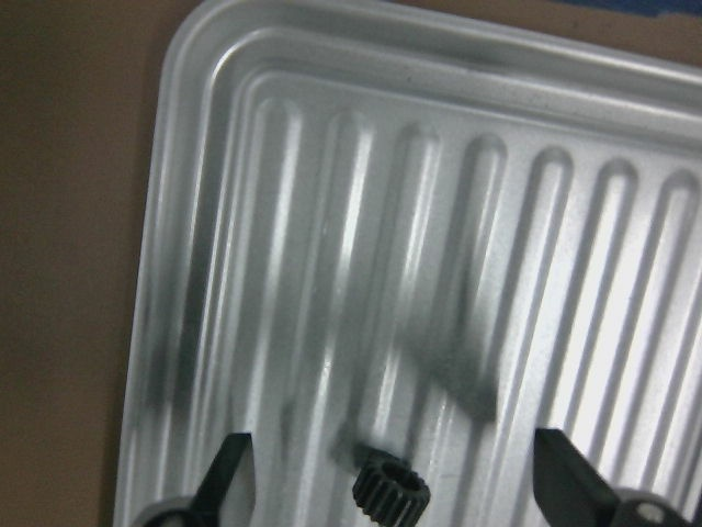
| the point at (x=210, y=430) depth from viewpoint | 15.8 centimetres |
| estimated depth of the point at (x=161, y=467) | 15.8 centimetres |
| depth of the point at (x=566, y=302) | 15.7 centimetres |
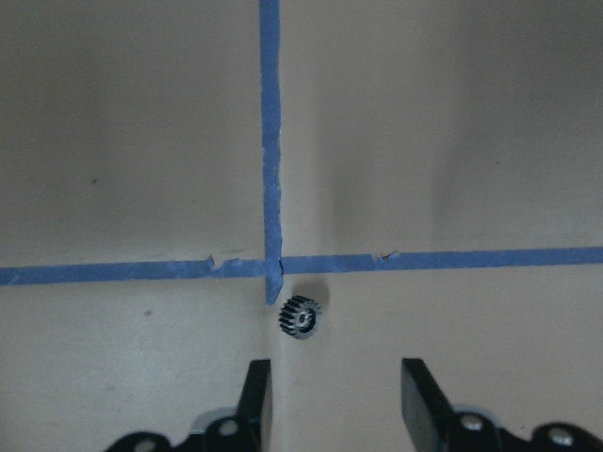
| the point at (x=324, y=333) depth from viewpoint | 25.4 centimetres |
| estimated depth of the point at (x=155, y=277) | 24.2 centimetres |
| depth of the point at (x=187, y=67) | 22.2 centimetres |
